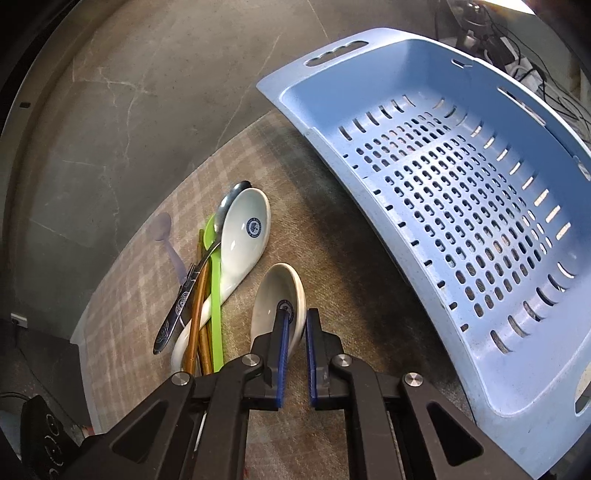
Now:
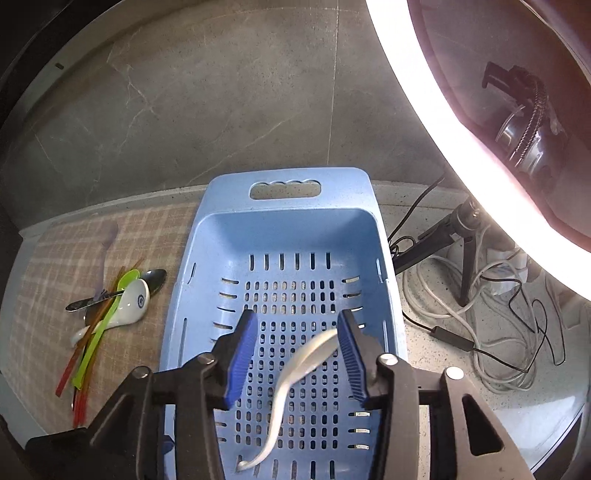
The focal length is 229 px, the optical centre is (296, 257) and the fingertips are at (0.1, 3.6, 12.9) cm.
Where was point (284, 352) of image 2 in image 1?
[446, 179]
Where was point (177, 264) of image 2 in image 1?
[273, 169]
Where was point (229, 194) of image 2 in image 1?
[289, 73]
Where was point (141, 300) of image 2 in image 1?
[254, 226]
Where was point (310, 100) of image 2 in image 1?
[292, 10]
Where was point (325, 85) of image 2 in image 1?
out of view
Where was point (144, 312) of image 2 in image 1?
[267, 238]
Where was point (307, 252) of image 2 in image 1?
[387, 100]
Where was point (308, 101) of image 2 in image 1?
[290, 11]
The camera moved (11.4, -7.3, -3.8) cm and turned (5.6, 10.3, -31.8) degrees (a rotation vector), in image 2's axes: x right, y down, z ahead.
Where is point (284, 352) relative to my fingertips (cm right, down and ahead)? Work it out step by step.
Match in image 1: (446, 179)
Lens distortion: too large to triangulate
Estimated depth ≈ 20.5 cm
Right of the camera ≈ -1.1 cm
Down from the camera ≈ 9.1 cm
From the fingertips = (right, down, depth) - fingertips = (-1.1, 9.1, 20.5) - (0.1, 3.6, 12.9) = (-1.2, 5.5, 7.6) cm
Between the fingers? no
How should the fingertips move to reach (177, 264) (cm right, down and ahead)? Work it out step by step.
Match in image 1: (273, 169)
Lens distortion: too large to triangulate
Estimated depth ≈ 22.7 cm
Right of the camera ≈ -13.0 cm
Down from the camera ≈ 0.9 cm
From the fingertips = (right, down, depth) - fingertips = (-13.0, 0.9, 22.7) - (0.1, 3.6, 12.9) = (-13.1, -2.7, 9.8) cm
Between the fingers? no
